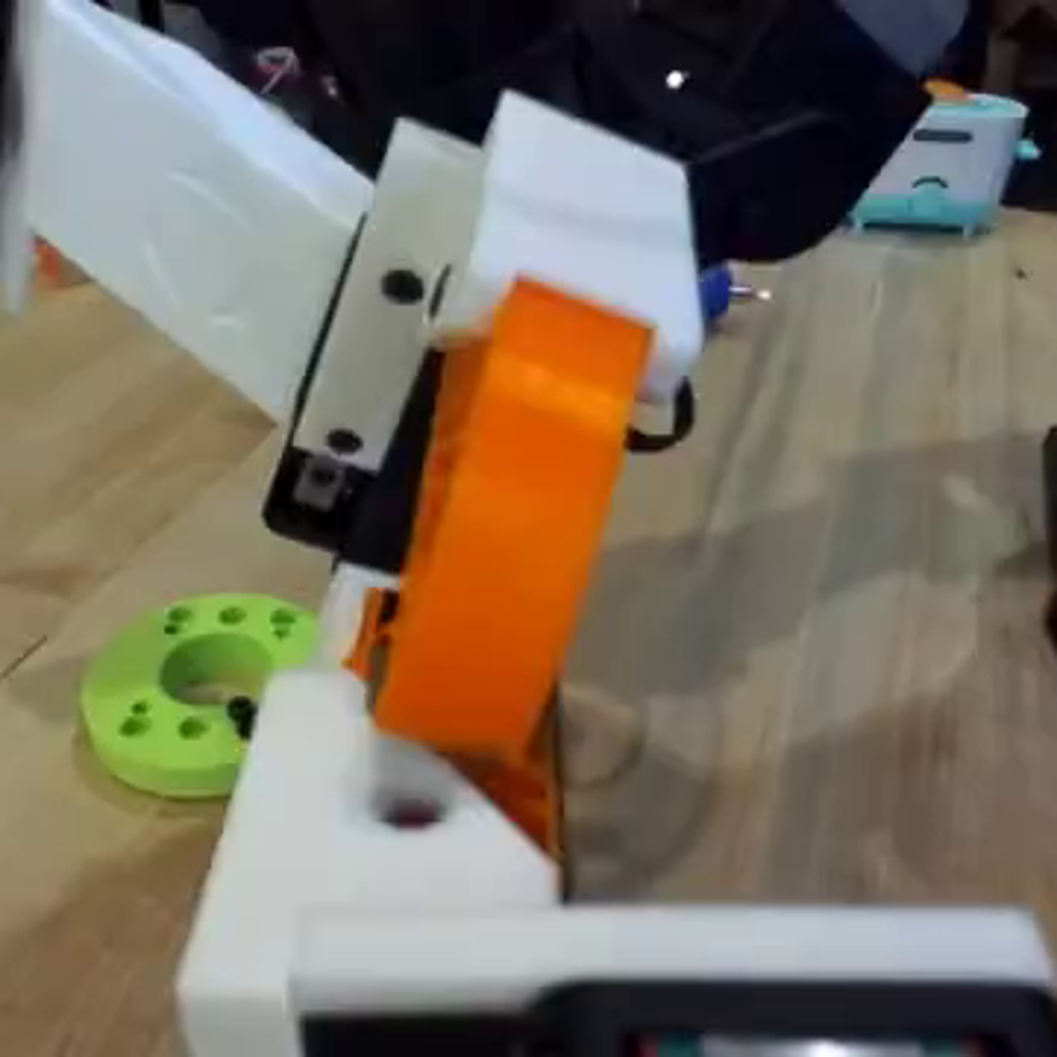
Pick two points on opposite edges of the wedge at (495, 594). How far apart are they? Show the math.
Actual size ≈ 5.8 cm
Edge pixels: (464, 771), (551, 288)
Apparent size = √((551 - 464)² + (771 - 288)²) = 491 px
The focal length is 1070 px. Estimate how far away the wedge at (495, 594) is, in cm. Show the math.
Distance from the camera = focal length × actual size / apparent size = 1070 × 5.8 / 491 = 12.6 cm
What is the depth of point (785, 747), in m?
0.39
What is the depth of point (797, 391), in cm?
60.8
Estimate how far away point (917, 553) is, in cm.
48.7
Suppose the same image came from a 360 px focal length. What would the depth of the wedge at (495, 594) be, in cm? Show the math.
Distance from the camera = focal length × actual size / apparent size = 360 × 5.8 / 491 = 4.3 cm
